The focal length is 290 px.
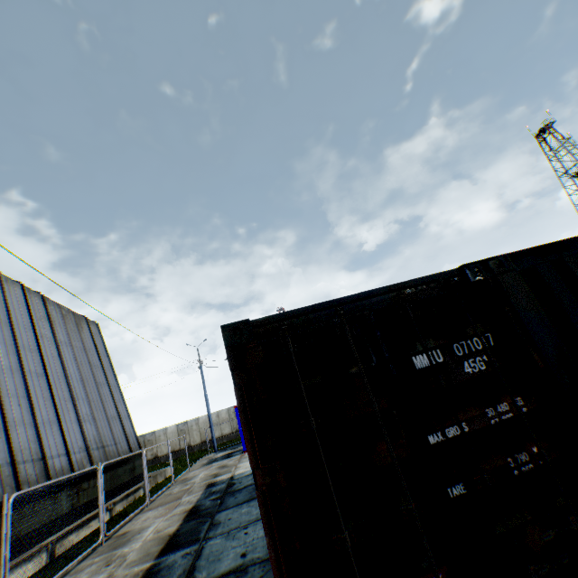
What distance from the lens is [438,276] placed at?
112 inches

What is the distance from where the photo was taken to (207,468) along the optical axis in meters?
17.6

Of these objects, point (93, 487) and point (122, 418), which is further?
point (122, 418)

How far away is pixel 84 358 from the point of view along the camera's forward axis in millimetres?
17125

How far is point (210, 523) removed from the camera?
7.55m

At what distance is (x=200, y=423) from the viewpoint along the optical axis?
113ft

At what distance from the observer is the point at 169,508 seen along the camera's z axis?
10633 mm

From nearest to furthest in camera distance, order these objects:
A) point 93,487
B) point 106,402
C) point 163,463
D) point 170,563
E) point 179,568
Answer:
point 179,568, point 170,563, point 93,487, point 106,402, point 163,463

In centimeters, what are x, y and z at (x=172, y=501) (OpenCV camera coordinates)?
(-467, 849, 1153)

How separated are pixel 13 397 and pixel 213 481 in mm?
8539

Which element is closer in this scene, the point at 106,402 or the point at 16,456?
the point at 16,456

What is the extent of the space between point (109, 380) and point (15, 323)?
24.9 feet

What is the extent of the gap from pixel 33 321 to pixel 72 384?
3649 millimetres

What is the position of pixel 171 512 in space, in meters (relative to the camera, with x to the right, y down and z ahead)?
(-4.04, 7.66, 9.91)

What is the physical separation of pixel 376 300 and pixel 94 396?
18856 mm

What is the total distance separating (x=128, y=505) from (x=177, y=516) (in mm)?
6477

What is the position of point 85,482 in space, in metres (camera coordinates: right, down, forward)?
(-8.74, 8.31, 12.40)

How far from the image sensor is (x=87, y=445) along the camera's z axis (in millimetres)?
13477

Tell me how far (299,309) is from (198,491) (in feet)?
42.3

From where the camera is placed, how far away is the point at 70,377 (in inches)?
586

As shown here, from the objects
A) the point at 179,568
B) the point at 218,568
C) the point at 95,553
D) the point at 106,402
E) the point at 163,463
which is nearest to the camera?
the point at 218,568

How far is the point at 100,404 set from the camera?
16.5m

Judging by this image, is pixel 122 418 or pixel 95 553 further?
pixel 122 418
